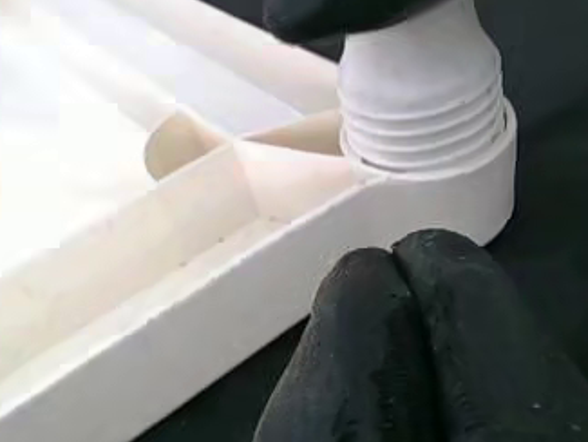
Determine whether the point at 494,348 is positioned farther from the camera than the point at 58,441.
[A] Yes [B] No
B
Distance of the point at 433,19 from the lens?
[A] 0.119 m [B] 0.185 m
B
How far away does the point at 113,399 sit from the point where this was shot?
[A] 0.294 m [B] 0.194 m
B
Calculate the distance from the point at 455,319 to the point at 118,404.
[A] 0.277 m [B] 0.541 m [C] 0.073 m [D] 0.142 m
D
The point at 518,232 is how far from the camera?
[A] 0.243 m [B] 0.144 m [C] 0.086 m [D] 0.409 m
A
